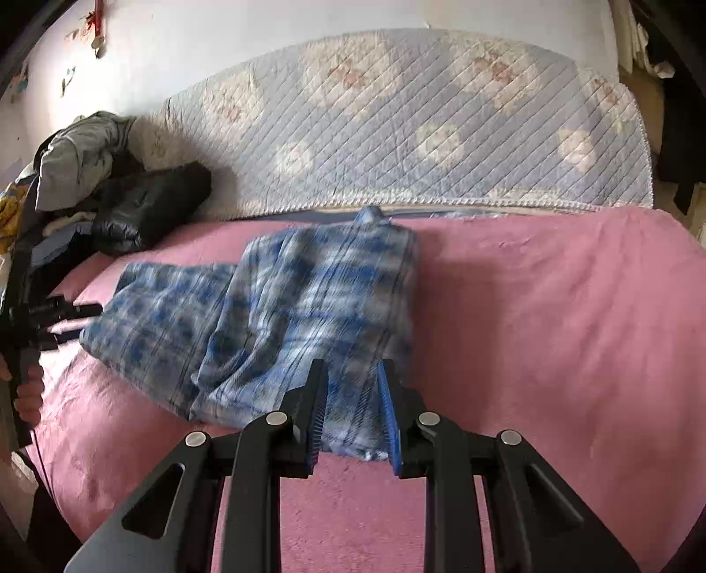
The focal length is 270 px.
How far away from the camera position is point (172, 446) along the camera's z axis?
7.15 inches

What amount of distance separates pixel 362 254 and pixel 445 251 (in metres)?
0.157

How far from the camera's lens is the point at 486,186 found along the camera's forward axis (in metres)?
0.417

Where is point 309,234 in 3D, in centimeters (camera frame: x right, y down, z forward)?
(-3.8, -5.4, 23.0)

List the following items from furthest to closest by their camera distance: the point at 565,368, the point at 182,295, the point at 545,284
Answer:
the point at 182,295
the point at 545,284
the point at 565,368

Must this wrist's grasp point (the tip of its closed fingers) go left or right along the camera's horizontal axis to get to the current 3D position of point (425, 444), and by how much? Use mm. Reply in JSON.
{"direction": "right", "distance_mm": 20}

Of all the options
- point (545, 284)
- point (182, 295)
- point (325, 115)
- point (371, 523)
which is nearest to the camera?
point (371, 523)

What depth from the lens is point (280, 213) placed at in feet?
1.646

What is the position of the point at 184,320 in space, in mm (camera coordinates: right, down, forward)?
(-195, 27, 269)

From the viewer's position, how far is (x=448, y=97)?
0.376m

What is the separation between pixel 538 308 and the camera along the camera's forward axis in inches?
8.77

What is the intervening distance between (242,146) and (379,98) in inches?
12.81

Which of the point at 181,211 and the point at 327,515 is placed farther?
the point at 181,211

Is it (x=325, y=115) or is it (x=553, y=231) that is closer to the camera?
(x=553, y=231)

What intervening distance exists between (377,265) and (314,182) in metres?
0.361

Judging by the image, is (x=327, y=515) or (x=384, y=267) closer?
(x=327, y=515)

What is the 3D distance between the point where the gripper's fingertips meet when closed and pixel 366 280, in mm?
82

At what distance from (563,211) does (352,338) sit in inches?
18.83

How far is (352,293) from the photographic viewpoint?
18.6cm

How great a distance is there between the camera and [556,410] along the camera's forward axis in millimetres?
145

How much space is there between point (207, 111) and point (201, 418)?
69.2cm

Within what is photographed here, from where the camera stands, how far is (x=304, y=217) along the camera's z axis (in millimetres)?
486

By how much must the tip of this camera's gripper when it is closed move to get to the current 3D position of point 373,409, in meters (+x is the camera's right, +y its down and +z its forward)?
(0.010, 0.025, 0.012)

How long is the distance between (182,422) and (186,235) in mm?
410

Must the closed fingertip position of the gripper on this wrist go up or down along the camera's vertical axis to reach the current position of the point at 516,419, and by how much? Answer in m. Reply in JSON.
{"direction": "down", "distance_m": 0.049}

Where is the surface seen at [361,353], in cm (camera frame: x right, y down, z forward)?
(0.5, 3.3, 15.8)

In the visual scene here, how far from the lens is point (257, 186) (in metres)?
0.529
